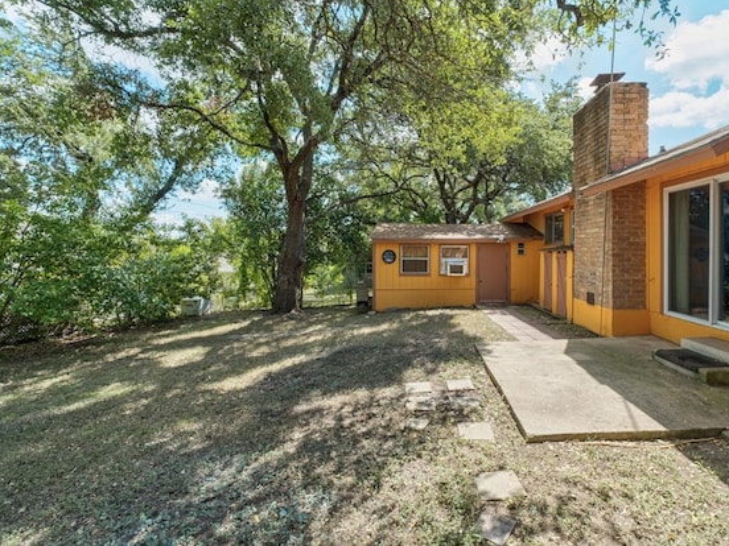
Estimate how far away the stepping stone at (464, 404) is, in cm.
372.6
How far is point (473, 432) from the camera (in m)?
3.082
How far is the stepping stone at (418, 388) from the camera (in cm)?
422.5
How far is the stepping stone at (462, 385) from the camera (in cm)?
419.9
